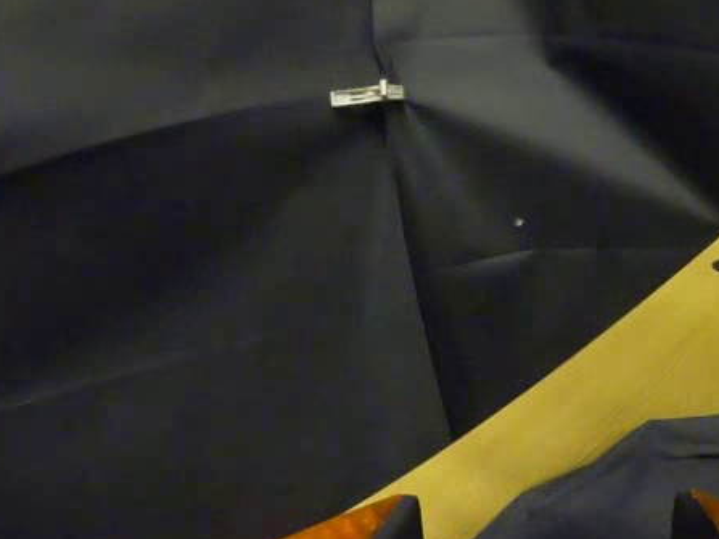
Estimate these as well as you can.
The straight-line distance between point (x=428, y=164) and the yellow counter at (x=642, y=361) is 16.7 inches.
Measured from the camera, the closer of the yellow counter at (x=642, y=361) and point (x=238, y=8) is the yellow counter at (x=642, y=361).
From the lens, point (x=145, y=24) is about 20.5 inches away.
Between point (x=314, y=95) and point (x=510, y=325), the one that lies farther from the camera is point (x=510, y=325).
The camera sees point (x=316, y=209) at a depth of 26.7 inches.
Seen from the camera, point (x=428, y=164) lies at a depth of 27.6 inches.
The camera sees point (x=566, y=226) at a depth of 27.4 inches.
